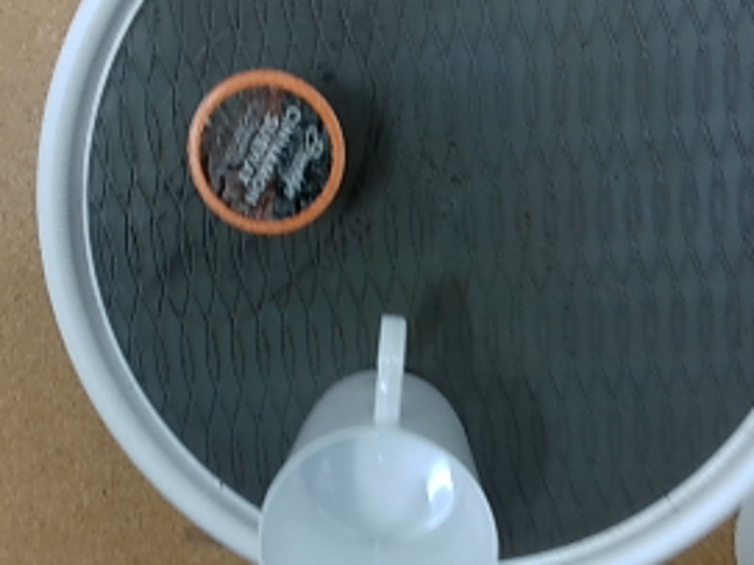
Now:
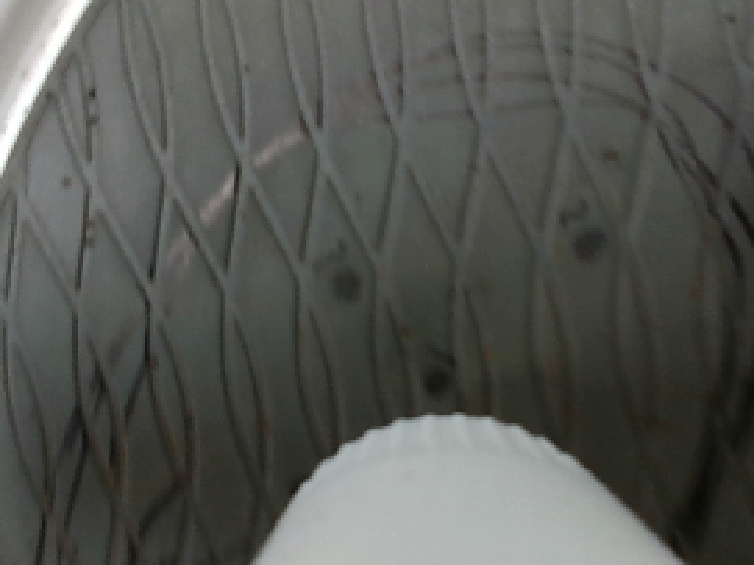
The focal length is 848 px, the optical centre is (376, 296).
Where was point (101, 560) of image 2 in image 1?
[153, 190]
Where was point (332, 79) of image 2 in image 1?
[242, 16]
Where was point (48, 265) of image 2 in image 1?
[138, 77]
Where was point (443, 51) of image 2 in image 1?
[280, 9]
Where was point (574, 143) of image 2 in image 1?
[323, 44]
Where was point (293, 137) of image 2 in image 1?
[228, 35]
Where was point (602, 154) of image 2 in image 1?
[332, 49]
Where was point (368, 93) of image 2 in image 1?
[255, 22]
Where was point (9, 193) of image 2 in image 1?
[125, 49]
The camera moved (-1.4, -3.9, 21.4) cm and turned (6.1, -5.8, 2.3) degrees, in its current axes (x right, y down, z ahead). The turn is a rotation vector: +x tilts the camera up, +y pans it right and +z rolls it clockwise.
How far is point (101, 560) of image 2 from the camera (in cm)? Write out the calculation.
In image 1: (153, 190)
Lens distortion: small
Corrected for the turn = (153, 190) rotated by (-6.1, 5.8, -2.3) degrees = (242, 289)
Parallax in y = 289 − 560 = -271 px
Pixels from centre = 289 − 296 = -7 px
Depth = (focal length × move down − pixels from centre × move ahead) ÷ parallax = (848 × (-3.9) − (-7) × 21.4) ÷ (-271) = (-3307.2 − (-149.8)) ÷ (-271) = -3157.4 ÷ (-271) = 11.7 cm
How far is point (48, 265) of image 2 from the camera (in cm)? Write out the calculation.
In image 1: (138, 77)
Lens distortion: small
Corrected for the turn = (138, 77) rotated by (-6.1, 5.8, -2.3) degrees = (226, 183)
Parallax in x = 226 − 48 = 178 px
Pixels from centre = 226 − 376 = -150 px
Depth = (focal length × move right − pixels from centre × move ahead) ÷ parallax = (848 × (-1.4) − (-150) × 21.4) ÷ 178 = (-1187.2 − (-3210)) ÷ 178 = 2022.8 ÷ 178 = 11.4 cm
